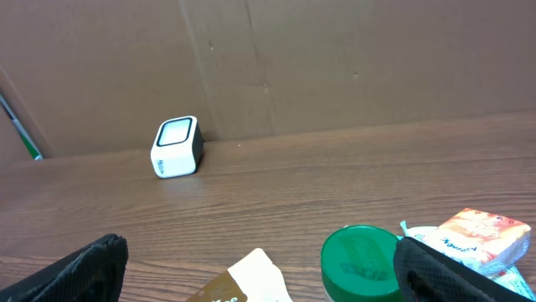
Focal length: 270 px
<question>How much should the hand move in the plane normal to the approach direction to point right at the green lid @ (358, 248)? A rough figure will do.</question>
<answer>right: 7 cm, down: 8 cm</answer>
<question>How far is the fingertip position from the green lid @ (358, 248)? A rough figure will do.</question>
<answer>14 cm</answer>
